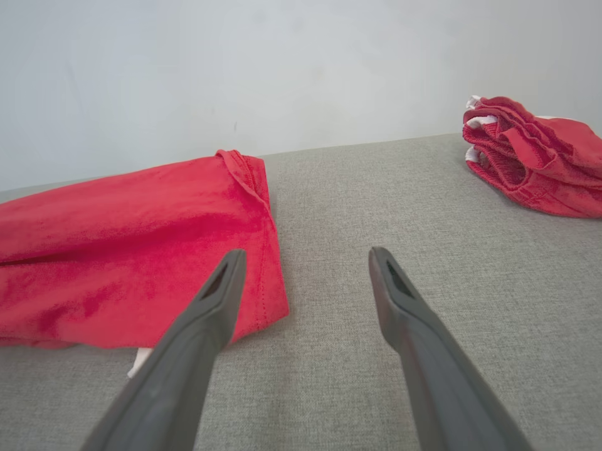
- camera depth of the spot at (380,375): 14.4 cm
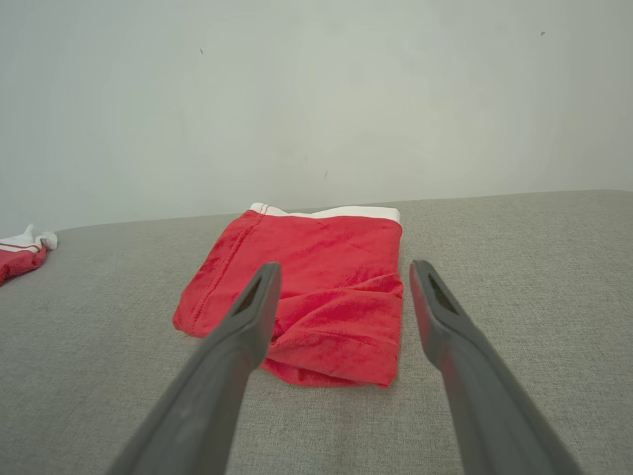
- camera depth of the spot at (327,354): 19.3 cm
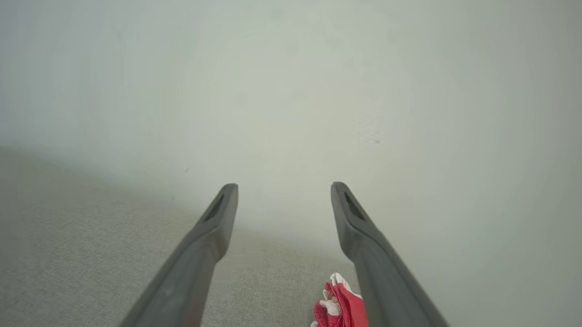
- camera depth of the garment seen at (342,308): 23.4 cm
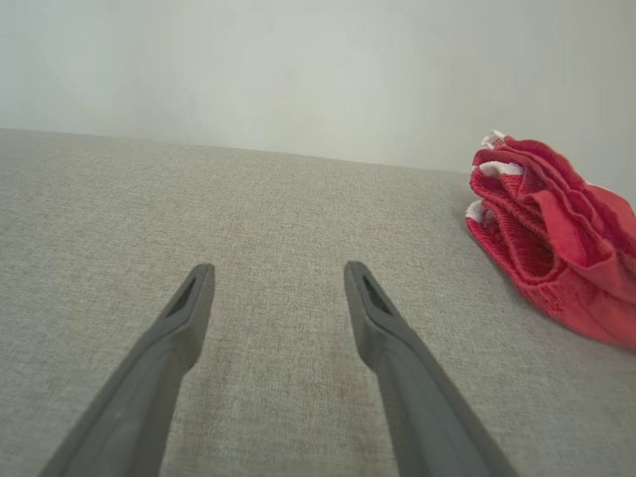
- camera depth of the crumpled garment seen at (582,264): 15.3 cm
